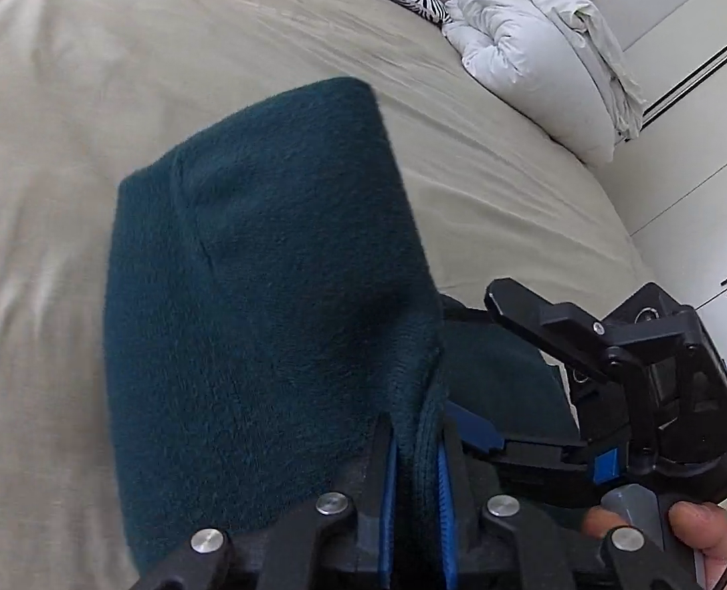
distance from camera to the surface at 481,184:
525 mm
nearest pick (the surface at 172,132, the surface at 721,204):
the surface at 172,132
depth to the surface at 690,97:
1335 mm
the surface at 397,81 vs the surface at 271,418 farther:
the surface at 397,81
